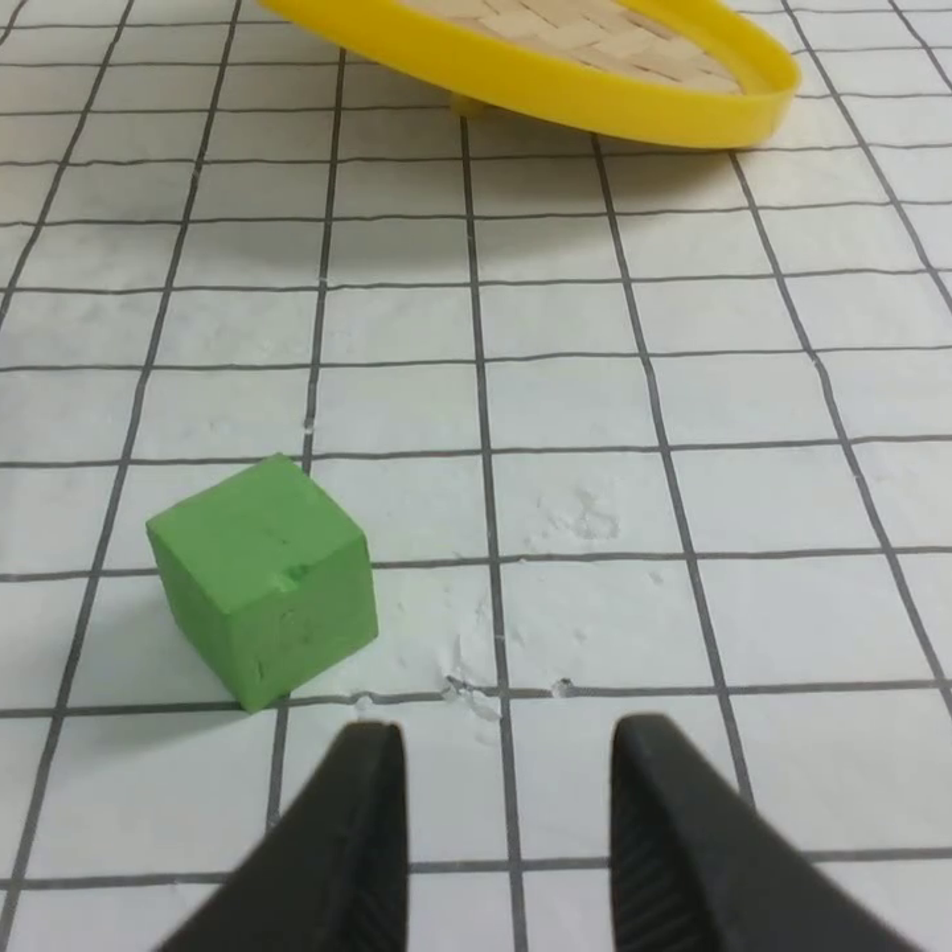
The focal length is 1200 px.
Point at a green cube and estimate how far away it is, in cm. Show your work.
Pixel: (263, 559)
Endpoints: (214, 485), (325, 670)
Apparent size = sqrt((325 - 214)^2 + (670 - 485)^2) = 216 px
Physical size ≈ 4.6 cm
Depth = focal length * physical size / apparent size = 1200 * 4.6 / 216 = 25.6 cm
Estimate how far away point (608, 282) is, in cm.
37.4
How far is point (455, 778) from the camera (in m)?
0.245
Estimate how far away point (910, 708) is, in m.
0.257
